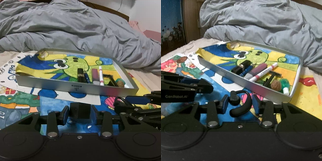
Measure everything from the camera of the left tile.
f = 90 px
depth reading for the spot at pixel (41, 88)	226 millimetres
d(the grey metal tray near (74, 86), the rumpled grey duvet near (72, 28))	343 millimetres
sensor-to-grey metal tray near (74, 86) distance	220 millimetres
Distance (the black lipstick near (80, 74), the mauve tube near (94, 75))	49 millimetres
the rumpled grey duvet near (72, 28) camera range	417 millimetres
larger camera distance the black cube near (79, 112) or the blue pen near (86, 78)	The blue pen
